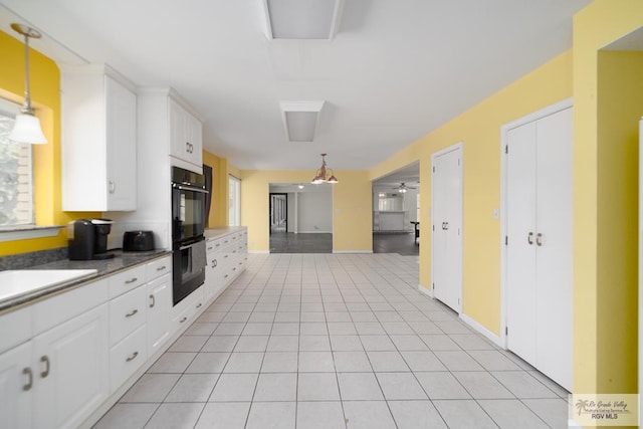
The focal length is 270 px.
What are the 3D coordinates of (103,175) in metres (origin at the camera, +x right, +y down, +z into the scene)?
(-1.79, -0.32, 2.20)

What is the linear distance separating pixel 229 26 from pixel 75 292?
1804mm

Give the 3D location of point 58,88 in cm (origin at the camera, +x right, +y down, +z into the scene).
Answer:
(-212, -101, 216)

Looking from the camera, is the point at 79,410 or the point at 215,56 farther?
the point at 215,56

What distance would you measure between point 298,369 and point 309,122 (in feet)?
8.79

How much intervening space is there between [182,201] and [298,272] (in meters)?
3.29

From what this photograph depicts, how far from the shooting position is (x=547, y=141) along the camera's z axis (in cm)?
211

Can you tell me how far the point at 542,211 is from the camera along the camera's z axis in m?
2.15

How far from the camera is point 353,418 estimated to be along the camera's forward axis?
1.70 m

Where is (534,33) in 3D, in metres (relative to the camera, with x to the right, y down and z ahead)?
(1.41, -1.19, 1.76)

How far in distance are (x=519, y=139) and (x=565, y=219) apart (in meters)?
0.82

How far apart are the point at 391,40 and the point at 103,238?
8.56 ft

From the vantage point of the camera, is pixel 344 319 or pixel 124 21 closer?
pixel 124 21

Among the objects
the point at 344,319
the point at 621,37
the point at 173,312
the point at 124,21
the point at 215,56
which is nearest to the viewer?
the point at 621,37

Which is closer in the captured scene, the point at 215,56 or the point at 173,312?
the point at 215,56

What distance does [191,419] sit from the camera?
1.68 meters

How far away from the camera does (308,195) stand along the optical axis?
14.2 m

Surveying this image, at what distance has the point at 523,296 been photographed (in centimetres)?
233

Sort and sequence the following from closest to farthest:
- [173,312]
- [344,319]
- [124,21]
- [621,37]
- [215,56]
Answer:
[621,37] → [124,21] → [215,56] → [173,312] → [344,319]

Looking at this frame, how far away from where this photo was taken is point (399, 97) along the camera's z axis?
9.12 feet

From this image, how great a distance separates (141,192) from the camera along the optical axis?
263cm

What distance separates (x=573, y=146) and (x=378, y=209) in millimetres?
13011

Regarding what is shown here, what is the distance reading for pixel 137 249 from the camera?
2469 millimetres
